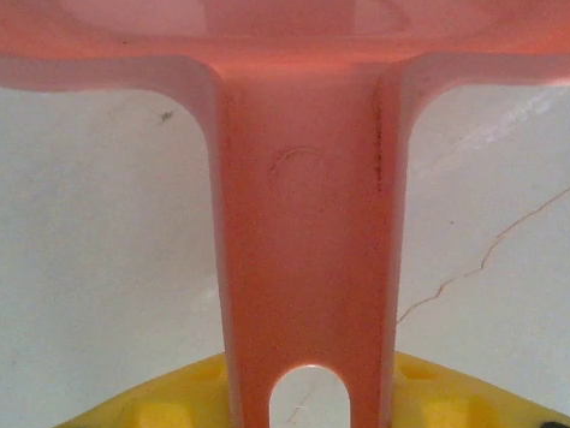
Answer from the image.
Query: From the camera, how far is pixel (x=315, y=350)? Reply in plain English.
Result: Looks like 3.0 inches.
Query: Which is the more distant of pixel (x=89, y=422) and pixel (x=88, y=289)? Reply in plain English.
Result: Pixel (x=88, y=289) is the farther one.
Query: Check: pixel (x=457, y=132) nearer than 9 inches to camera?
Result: yep
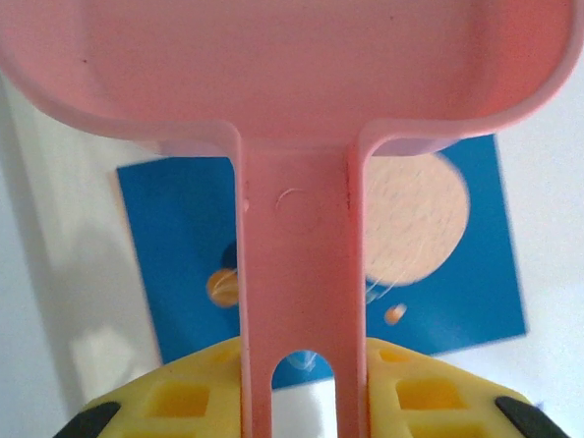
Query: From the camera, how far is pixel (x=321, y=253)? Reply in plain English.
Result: Looks like 3.1 inches.
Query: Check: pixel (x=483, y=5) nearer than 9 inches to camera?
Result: yep
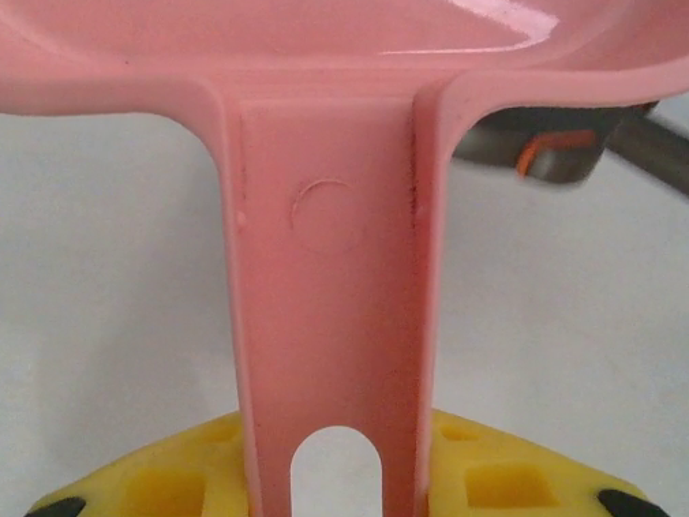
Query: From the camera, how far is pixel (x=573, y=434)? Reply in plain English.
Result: Looks like 12.1 inches.
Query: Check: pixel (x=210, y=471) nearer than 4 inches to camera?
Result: yep
